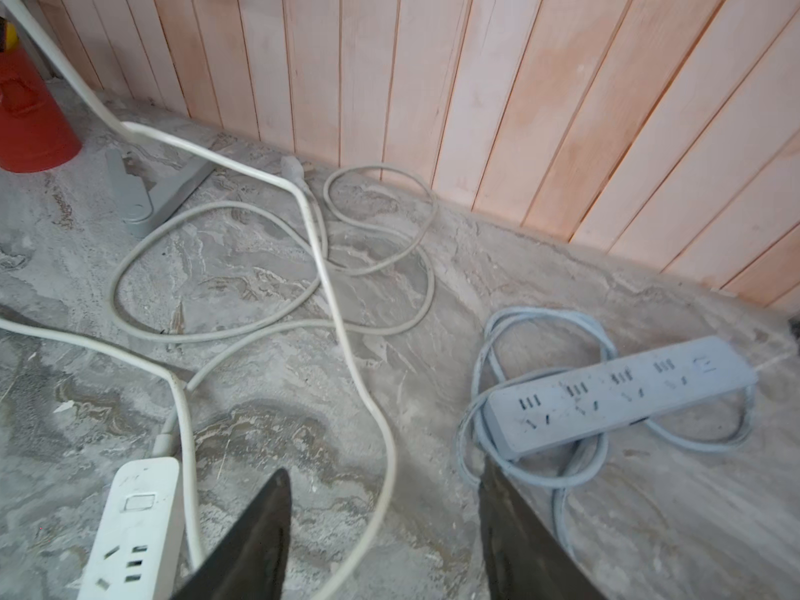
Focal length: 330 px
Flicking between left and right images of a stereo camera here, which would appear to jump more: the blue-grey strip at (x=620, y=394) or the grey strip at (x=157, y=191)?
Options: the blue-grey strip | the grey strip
the blue-grey strip
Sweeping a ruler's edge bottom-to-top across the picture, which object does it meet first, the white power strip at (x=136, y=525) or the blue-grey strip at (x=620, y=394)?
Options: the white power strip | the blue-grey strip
the white power strip
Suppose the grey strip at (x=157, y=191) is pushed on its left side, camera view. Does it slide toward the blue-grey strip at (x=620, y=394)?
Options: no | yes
yes
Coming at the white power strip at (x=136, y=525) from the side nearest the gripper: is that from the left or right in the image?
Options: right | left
right
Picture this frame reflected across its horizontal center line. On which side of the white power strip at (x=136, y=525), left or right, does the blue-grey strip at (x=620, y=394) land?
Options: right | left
right
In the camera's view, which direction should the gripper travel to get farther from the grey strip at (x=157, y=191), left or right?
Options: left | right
right
